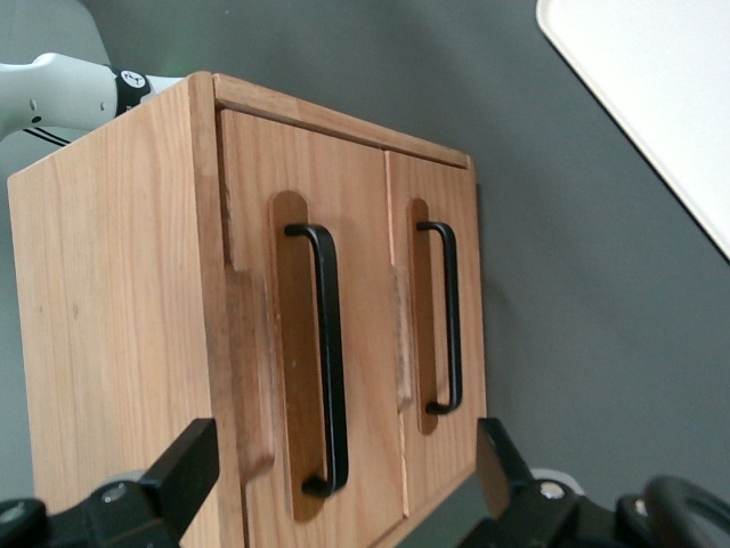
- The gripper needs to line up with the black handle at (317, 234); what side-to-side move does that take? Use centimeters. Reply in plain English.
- Laterally, the black handle at (317, 234) lies away from the gripper tips by 2.1 cm left.
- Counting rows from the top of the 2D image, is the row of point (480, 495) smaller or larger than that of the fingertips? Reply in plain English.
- The row number is larger for point (480, 495).
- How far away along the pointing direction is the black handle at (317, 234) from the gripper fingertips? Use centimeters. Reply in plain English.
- The forward offset of the black handle at (317, 234) from the gripper's fingertips along the tool axis is 10.7 cm.
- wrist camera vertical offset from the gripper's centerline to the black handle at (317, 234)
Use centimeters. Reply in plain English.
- In the tool frame, the up-or-down offset from the tool line to the black handle at (317, 234) is 6.3 cm up.
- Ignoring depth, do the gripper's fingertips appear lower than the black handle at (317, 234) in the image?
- Yes.
